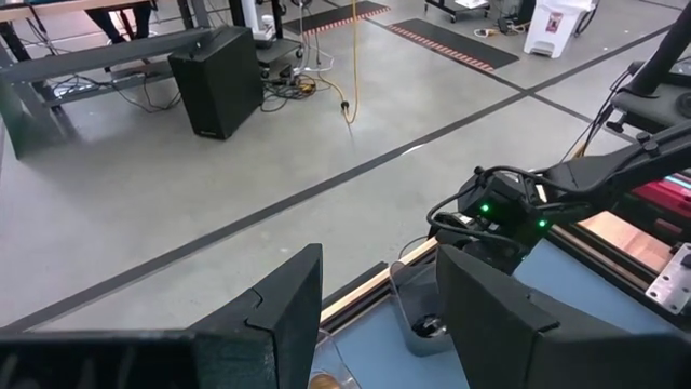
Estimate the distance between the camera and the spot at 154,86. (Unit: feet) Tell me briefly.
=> Estimated at 9.5ft.
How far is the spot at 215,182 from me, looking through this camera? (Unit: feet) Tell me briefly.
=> Maybe 7.0ft.
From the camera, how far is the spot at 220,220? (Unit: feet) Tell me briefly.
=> Estimated at 6.2ft.
